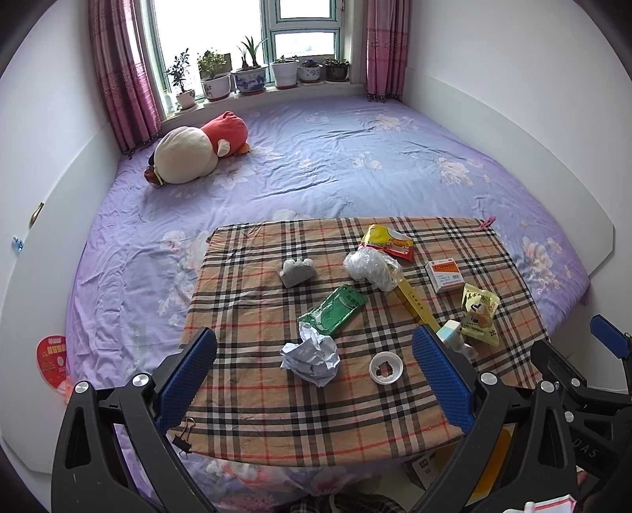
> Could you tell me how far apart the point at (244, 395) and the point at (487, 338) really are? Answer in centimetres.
approx 30.9 cm
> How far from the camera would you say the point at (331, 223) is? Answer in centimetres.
I'd estimate 43.1 cm.
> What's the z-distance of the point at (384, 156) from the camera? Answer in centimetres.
Maybe 105.4 cm.
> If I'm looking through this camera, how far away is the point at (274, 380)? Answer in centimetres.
Close to 25.5 cm.
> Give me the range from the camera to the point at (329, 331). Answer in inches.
It's about 11.4 in away.
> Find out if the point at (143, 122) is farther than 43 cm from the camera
Yes
